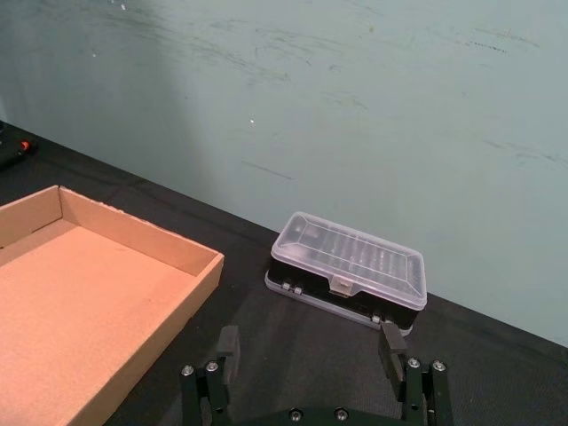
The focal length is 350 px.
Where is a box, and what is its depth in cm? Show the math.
Position in the image: (350, 272)
Endpoints: (272, 247), (426, 299)
Apparent size = √((426 - 272)² + (299 - 247)²) = 163 px
Physical size ≈ 15.3 cm
Depth = focal length × physical size / apparent size = 350 × 15.3 / 163 = 32.9 cm
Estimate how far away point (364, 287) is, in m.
0.327
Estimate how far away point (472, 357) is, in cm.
34.0
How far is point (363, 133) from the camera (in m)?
0.622
